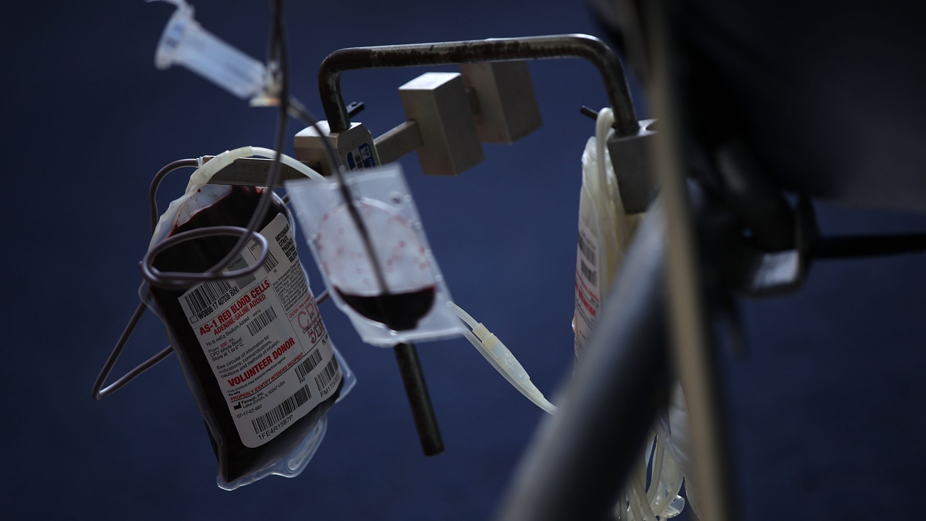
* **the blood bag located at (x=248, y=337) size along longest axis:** 0.184 meters
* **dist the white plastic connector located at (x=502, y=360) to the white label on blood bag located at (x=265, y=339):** 0.157 meters
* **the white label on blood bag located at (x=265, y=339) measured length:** 0.120 meters
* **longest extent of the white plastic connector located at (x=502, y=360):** 0.095 meters
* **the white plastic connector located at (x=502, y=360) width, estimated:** 0.014 meters
